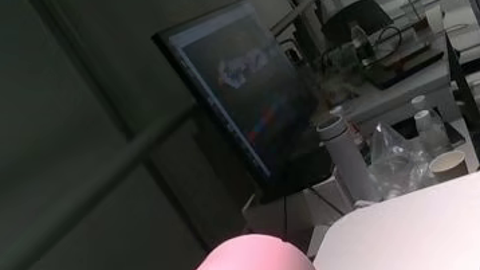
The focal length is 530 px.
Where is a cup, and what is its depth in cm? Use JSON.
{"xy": [451, 165], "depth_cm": 101.4}
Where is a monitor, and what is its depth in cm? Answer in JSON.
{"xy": [227, 58], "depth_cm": 117.1}
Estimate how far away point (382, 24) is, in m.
2.967
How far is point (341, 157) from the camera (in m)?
1.166
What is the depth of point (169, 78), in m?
1.715
